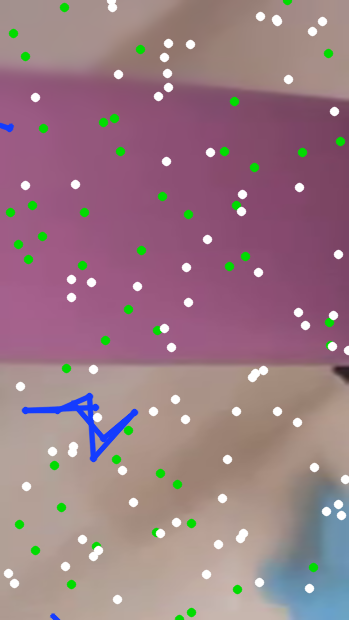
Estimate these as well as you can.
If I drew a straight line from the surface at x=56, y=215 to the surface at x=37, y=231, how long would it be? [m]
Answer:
0.003 m
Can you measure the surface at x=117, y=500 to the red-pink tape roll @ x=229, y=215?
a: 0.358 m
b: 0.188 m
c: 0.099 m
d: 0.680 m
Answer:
b
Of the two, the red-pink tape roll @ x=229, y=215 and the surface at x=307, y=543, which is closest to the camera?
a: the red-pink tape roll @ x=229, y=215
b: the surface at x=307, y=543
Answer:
a
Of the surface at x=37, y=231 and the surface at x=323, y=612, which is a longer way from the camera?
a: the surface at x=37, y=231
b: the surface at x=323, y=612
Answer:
b
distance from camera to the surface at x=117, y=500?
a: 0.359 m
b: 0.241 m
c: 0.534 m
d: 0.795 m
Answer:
b
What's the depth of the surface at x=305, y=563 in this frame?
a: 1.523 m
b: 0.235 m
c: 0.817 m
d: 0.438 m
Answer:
b
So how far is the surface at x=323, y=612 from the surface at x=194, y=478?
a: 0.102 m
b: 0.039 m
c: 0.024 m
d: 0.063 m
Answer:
d
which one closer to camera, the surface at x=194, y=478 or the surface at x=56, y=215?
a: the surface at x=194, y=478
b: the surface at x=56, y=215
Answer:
b
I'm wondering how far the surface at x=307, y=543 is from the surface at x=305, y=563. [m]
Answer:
0.007 m
